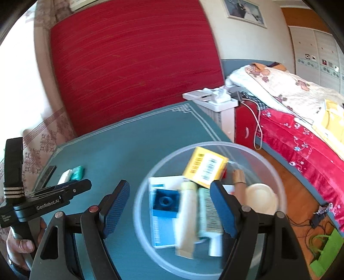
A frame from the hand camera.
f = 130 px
Which has the larger depth value, the blue block near (165, 201) or the cream tube near (186, 217)?
Answer:
the blue block
Straight-line distance, the blue block near (165, 201) to the white dish near (261, 198)?
Answer:
13.0 cm
Tell me how wide the yellow box near (204, 170) is.
Answer:
4.7 cm
